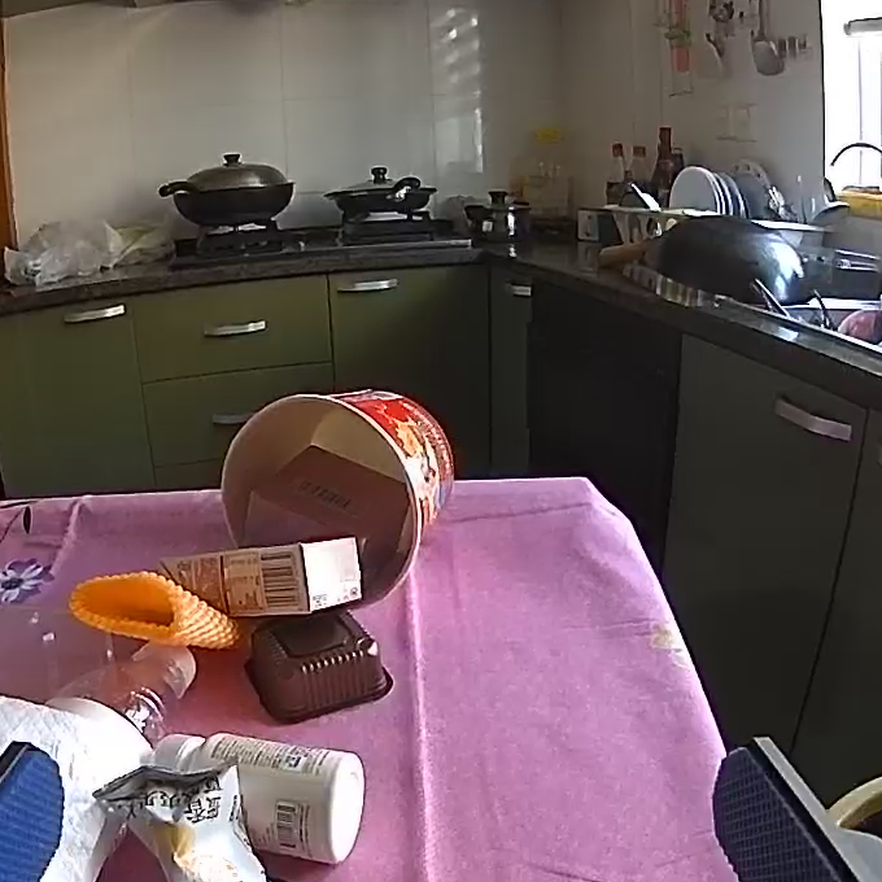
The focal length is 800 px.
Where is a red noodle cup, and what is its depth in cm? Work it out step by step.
Pixel: (322, 466)
Edges: (240, 429), (432, 523)
Size in pixels = sqrt((432 - 240)^2 + (523 - 429)^2) = 214 px
True size ≈ 13.5 cm
Depth = focal length * true size / size in pixels = 800 * 13.5 / 214 = 50.5 cm
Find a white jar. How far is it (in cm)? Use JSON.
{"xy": [301, 799], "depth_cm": 29.6}
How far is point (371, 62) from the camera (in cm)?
209.6
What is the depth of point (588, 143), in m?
2.15
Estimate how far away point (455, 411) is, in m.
2.04
